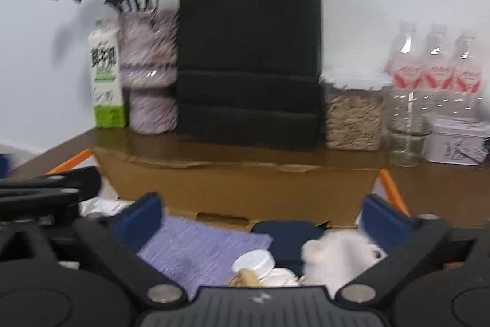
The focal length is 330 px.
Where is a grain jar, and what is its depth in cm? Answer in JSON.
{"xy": [354, 113], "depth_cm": 52.5}
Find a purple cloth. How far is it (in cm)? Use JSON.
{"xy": [201, 246], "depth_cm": 23.7}
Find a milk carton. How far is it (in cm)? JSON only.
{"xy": [107, 82], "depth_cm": 63.3}
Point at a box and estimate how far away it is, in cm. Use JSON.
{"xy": [241, 184], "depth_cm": 32.7}
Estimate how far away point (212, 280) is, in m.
0.198
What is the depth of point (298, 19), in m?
0.501
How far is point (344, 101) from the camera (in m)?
0.523
